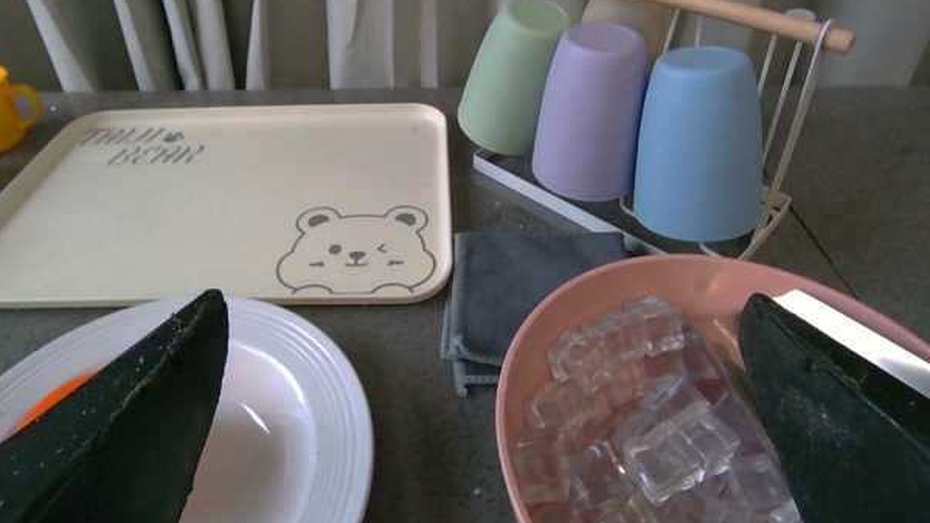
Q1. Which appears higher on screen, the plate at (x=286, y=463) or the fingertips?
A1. The fingertips are higher in the picture.

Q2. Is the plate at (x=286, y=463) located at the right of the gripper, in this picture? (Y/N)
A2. N

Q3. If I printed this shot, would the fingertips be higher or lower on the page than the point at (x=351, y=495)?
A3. The fingertips are higher in the shot.

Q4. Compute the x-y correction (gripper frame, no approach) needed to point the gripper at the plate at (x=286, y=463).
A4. The alignment correction needed for the plate at (x=286, y=463) in the end effector's frame is 3.3in to the left and 8.6in down.

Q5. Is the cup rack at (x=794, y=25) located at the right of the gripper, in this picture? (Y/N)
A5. Y

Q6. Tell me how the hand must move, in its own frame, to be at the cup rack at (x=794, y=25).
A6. It's 8.2in to the right, 1.6in down and 11.4in forward.

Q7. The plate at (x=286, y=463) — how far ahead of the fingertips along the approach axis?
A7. About 4.8in, forward only.

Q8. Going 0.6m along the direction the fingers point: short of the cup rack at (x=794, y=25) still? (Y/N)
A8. N

